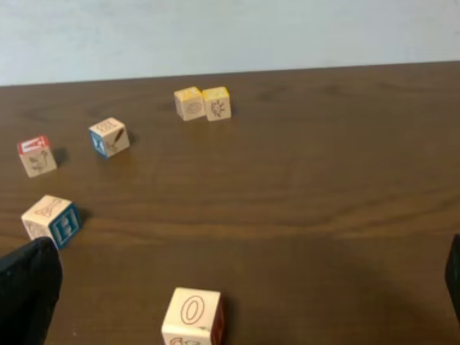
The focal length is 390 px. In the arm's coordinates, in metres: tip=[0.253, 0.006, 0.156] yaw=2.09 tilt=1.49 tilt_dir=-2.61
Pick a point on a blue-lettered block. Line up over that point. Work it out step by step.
Blue-lettered block: at (51, 220)
Where the gripper would land: below the picture
Offset right in the picture: about -0.170 m
Offset up in the picture: about 0.168 m
Picture right, in the arm's axes = (cos(yaw), sin(yaw)) = (cos(2.09), sin(2.09)) = (-0.496, 0.868)
Picture up, in the arm's axes = (-sin(yaw), cos(yaw)) = (-0.868, -0.496)
Move = offset right * picture right + offset up * picture up = -0.170 * (-0.496, 0.868) + 0.168 * (-0.868, -0.496) = (-0.062, -0.231) m
New position = tip + move = (0.253, 0.006) + (-0.062, -0.231) = (0.191, -0.225) m
Distance to move = sqrt((-0.062)^2 + (-0.231)^2) = 0.239 m
Lined up before moving (within 0.02 m)? 0.239 >= 0.02, so no
